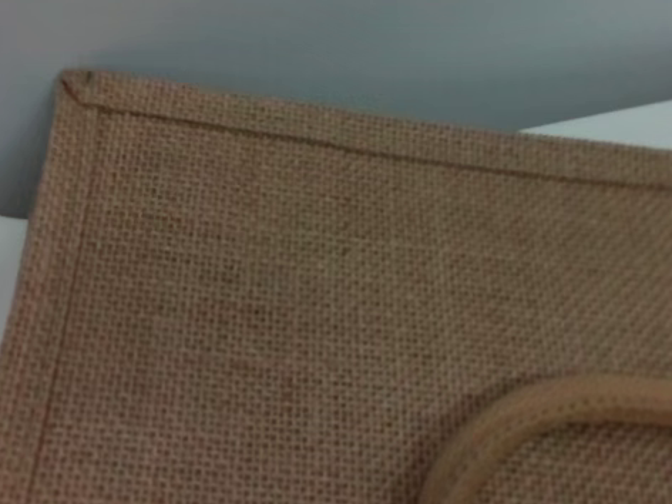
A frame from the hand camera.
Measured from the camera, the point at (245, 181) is 24 cm away.
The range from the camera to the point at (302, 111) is 25 cm.
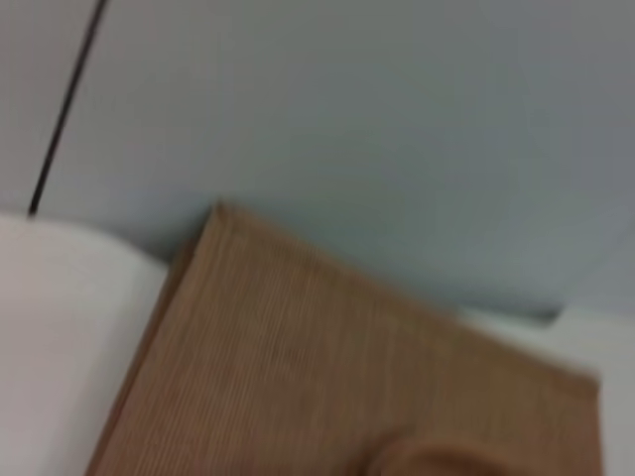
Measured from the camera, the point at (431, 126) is 32 cm away.
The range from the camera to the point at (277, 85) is 30 cm.
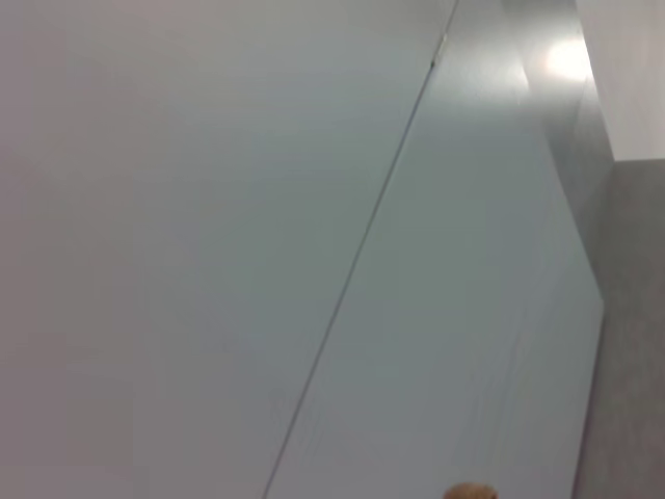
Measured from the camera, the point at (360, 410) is 47 cm away.
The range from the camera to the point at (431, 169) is 57 cm.
